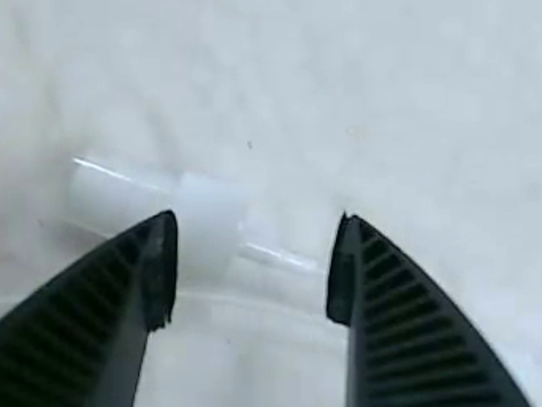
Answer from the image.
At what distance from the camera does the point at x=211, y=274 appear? 179 millimeters
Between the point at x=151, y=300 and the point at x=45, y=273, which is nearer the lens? the point at x=151, y=300
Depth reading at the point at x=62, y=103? 178 millimeters
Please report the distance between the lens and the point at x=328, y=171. 180 millimeters
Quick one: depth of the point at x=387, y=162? 181 millimeters
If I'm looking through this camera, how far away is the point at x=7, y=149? 177 millimeters
